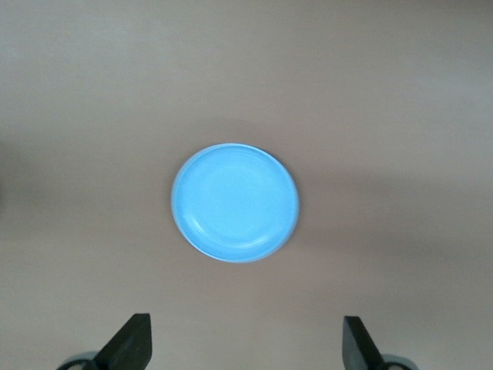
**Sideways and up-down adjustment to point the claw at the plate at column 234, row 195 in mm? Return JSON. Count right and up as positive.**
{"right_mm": -46, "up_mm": 29}

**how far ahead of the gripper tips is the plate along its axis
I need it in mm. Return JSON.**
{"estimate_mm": 377}

